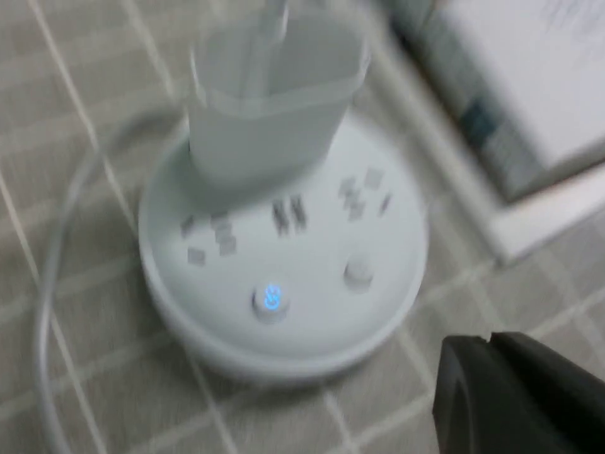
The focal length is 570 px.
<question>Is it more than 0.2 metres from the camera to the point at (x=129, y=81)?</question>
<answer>yes</answer>
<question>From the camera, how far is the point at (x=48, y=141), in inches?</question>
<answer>11.5</answer>
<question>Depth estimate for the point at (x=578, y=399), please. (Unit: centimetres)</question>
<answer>9.3</answer>
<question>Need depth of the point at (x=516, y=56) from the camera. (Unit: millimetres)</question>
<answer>312</answer>
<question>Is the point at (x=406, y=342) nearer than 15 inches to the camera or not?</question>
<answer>yes</answer>
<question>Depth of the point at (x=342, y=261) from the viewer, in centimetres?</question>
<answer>26.6</answer>
